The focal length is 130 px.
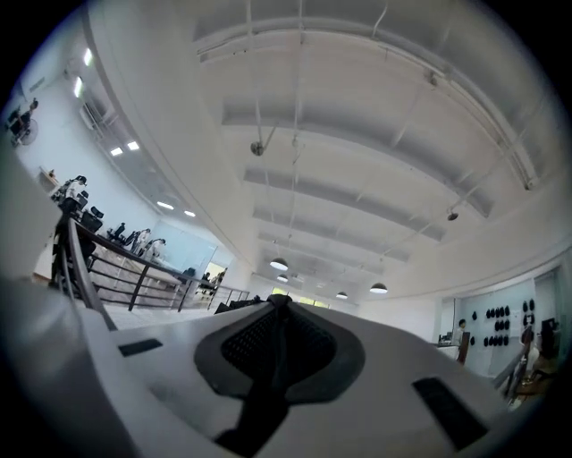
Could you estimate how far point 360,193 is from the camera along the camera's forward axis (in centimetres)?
249.9

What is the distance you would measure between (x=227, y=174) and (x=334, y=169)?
7.601 feet

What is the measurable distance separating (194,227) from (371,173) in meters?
6.433

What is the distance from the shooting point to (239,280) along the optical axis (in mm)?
5901

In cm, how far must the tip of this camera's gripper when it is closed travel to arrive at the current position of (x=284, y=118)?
247.1

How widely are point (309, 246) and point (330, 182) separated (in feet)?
9.871

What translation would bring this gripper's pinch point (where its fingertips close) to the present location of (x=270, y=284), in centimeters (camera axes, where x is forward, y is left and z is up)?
(723.0, 87.4, -276.1)

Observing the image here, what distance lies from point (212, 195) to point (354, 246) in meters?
4.087

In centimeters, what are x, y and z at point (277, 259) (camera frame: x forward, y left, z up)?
(378.7, 24.1, -73.3)

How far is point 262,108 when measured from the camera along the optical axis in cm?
165.3

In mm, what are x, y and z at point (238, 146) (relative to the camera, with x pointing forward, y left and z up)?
(2421, 987, 1814)

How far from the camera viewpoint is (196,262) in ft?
16.133

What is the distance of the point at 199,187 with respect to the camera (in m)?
2.180

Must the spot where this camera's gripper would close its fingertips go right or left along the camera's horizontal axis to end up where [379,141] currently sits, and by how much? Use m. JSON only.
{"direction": "right", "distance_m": 1.400}

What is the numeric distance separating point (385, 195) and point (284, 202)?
2.495m

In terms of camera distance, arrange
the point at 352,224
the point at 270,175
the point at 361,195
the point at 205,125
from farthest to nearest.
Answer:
the point at 352,224, the point at 270,175, the point at 361,195, the point at 205,125

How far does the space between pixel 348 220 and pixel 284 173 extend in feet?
6.787

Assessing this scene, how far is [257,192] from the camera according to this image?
12.037 feet

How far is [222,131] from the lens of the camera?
80.69 inches

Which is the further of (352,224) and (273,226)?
(273,226)

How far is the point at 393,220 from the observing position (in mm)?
2666

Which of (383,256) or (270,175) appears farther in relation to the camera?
(383,256)

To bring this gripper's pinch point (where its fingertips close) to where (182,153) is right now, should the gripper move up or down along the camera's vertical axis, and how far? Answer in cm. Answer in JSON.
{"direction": "up", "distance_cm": 127.7}

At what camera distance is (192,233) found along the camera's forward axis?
5410mm

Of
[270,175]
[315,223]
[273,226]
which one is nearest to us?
[270,175]

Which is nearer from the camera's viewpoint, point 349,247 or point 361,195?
point 361,195

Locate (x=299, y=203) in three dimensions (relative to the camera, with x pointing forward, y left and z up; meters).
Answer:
(3.522, -0.367, 0.810)
